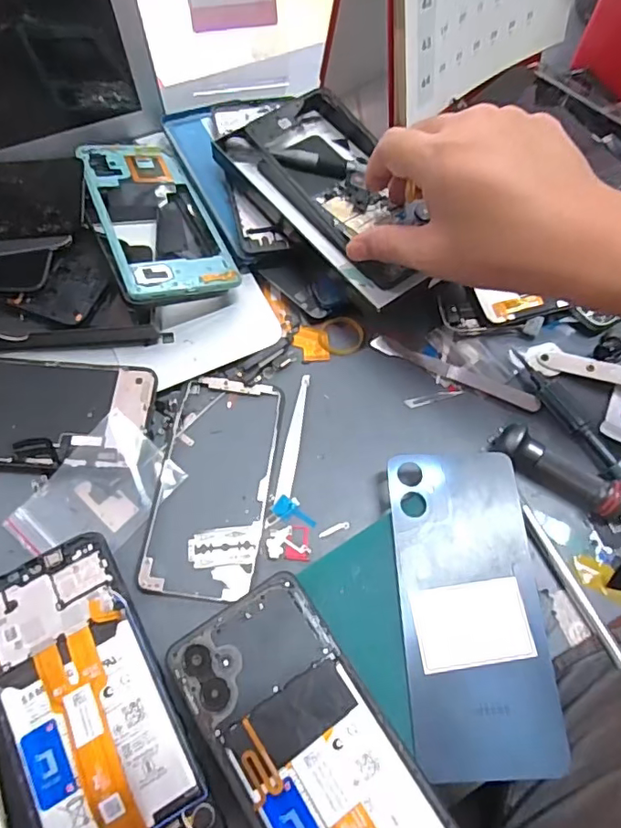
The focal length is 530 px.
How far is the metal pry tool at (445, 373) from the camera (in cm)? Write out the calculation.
Edges: (371, 342), (540, 407)
Actual size parallel to the image plane ~ 12.5 cm
Size in the image = sqrt((540 - 371)**2 + (407 - 342)**2) = 181 px
Distance from the camera = focal length * actual size / size in the image = 530 * 12.5 / 181 = 36.6 cm
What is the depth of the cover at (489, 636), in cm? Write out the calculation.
Edges: (467, 454), (501, 780)
Actual size parallel to the image plane ~ 17.7 cm
Size in the image = sqrt((501 - 467)**2 + (780 - 454)**2) = 328 px
Distance from the camera = focal length * actual size / size in the image = 530 * 17.7 / 328 = 28.6 cm
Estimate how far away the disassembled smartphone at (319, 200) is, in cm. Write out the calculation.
Edges: (260, 116), (424, 280)
Actual size parallel to the image plane ~ 16.8 cm
Size in the image = sqrt((424 - 260)**2 + (280 - 116)**2) = 232 px
Distance from the camera = focal length * actual size / size in the image = 530 * 16.8 / 232 = 38.4 cm
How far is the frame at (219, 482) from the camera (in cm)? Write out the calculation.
Edges: (233, 392), (191, 599)
Actual size parallel to the image plane ~ 13.1 cm
Size in the image = sqrt((233 - 191)**2 + (599 - 392)**2) = 211 px
Distance from the camera = focal length * actual size / size in the image = 530 * 13.1 / 211 = 32.9 cm
